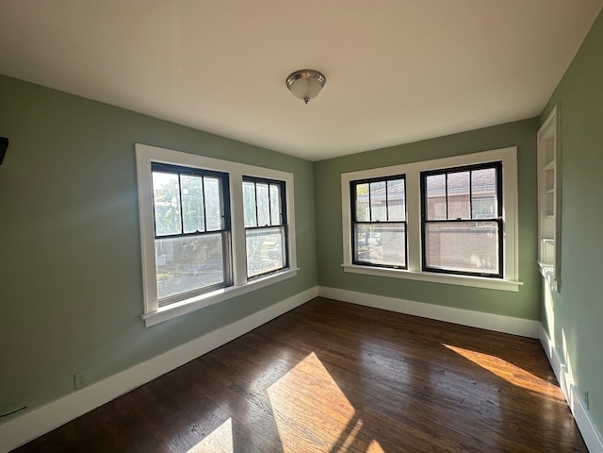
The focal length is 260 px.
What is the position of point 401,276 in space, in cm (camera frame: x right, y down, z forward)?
(148, 73, 378)

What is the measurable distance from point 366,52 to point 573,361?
8.55 ft

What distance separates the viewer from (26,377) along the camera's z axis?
1.78 meters

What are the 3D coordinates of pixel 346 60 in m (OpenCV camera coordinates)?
(0.29, -1.07, 1.66)

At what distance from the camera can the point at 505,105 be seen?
2.46 m

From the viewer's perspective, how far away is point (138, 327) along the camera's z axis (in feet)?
7.63

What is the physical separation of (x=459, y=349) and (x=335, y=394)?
1.54 meters

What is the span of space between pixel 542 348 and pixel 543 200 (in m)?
1.55

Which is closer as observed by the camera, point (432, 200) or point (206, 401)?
point (206, 401)

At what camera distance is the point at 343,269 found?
14.4 feet

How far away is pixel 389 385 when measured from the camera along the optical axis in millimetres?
2232

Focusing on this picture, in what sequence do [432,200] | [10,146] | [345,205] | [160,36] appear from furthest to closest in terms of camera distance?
[345,205] > [432,200] > [10,146] > [160,36]

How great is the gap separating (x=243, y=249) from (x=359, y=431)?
221 centimetres

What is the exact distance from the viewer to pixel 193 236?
9.20 feet

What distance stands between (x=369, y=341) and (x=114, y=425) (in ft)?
8.08

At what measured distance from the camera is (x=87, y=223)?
205 centimetres

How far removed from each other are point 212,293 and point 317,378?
1.43 metres

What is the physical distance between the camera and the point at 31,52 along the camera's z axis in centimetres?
148

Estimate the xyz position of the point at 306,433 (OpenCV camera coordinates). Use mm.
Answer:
(36, 1427, 1766)

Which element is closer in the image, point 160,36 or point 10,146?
point 160,36

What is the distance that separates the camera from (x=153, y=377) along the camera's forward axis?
94.7 inches

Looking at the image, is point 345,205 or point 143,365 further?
point 345,205

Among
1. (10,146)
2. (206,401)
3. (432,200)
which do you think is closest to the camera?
(10,146)
